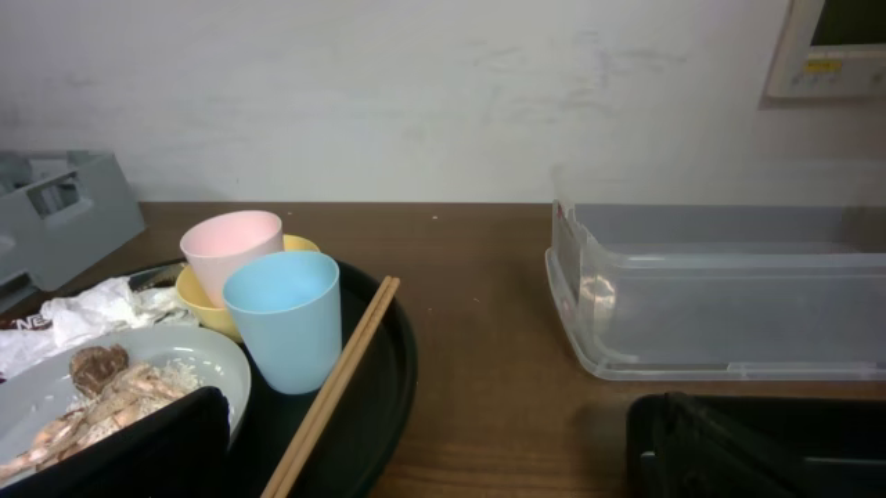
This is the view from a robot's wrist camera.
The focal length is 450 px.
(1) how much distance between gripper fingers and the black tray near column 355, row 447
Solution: ~0.216 m
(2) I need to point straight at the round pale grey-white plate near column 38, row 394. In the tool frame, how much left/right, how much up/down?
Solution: Left by 0.290 m; down by 0.159 m
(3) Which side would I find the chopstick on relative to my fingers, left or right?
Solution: Left
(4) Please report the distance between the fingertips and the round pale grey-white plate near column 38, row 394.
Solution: ~0.374 m
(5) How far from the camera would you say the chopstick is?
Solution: ~0.257 m
